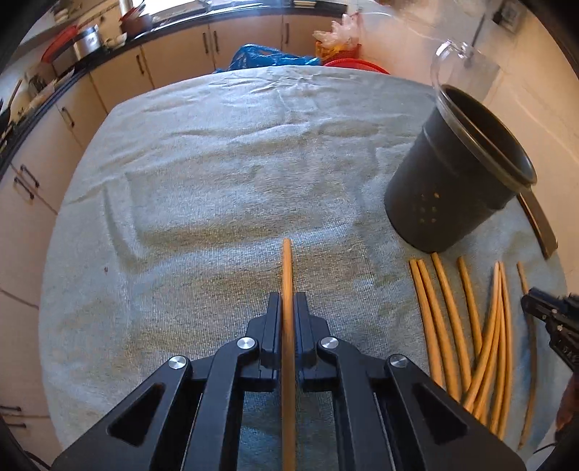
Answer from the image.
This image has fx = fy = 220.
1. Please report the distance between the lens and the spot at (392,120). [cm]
22.5 cm
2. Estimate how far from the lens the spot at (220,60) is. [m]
0.842 m
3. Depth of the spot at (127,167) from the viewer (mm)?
176 mm
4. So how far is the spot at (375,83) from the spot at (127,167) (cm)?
37.6 cm
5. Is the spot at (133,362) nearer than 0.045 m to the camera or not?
no
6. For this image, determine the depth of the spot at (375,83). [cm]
28.0 cm
